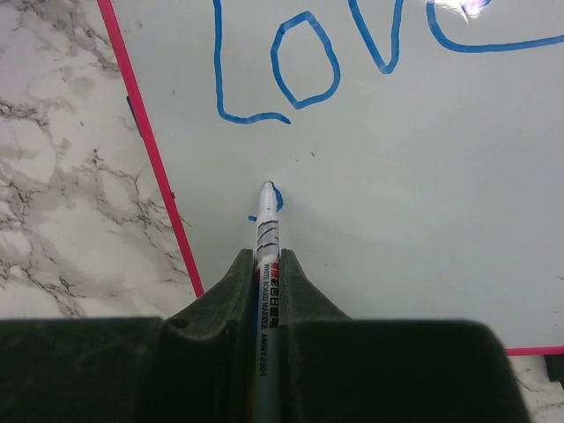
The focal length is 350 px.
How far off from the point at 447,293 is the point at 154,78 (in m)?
0.196

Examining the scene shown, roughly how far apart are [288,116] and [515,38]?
98mm

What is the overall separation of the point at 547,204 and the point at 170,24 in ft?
0.658

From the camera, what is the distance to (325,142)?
164 millimetres

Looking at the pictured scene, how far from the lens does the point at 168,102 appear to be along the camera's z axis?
0.161m

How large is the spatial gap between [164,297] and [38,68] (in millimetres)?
272

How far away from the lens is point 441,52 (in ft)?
0.472

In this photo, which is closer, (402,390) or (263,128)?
(402,390)

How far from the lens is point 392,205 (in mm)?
178

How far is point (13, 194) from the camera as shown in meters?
0.328

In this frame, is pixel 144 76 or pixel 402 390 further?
pixel 144 76

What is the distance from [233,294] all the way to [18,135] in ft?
1.186

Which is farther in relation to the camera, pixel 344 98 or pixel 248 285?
pixel 344 98

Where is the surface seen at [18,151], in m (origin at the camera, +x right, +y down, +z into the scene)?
(-0.261, -0.061, 0.336)

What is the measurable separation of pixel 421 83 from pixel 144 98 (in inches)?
4.97

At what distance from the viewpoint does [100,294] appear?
29.8 centimetres

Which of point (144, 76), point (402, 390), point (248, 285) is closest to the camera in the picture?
point (402, 390)

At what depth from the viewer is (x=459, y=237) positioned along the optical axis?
7.30 inches

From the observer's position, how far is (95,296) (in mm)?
298

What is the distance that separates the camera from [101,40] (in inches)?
13.41

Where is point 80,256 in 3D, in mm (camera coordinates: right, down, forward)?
(-182, 38, 307)

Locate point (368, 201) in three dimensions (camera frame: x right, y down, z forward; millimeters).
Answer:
(43, -6, 177)

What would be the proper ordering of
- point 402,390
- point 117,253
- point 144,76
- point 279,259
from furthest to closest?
point 117,253
point 144,76
point 279,259
point 402,390
